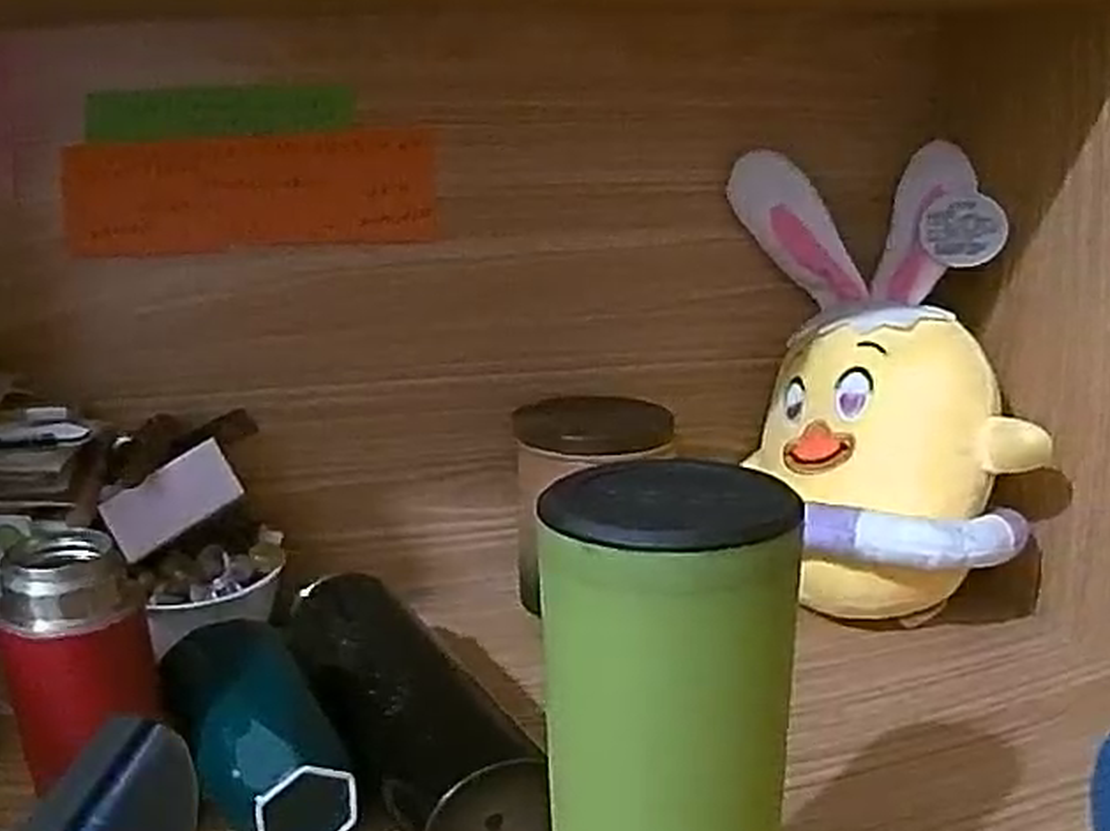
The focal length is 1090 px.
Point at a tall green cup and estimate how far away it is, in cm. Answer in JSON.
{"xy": [669, 768], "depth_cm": 25.3}
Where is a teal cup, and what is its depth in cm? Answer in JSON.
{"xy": [269, 741], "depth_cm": 37.9}
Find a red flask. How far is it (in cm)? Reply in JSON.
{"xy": [78, 671], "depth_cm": 34.0}
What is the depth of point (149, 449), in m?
0.515
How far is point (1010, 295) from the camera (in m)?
0.615
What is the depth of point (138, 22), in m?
0.514
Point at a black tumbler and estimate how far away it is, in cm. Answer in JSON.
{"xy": [427, 733], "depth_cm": 38.3}
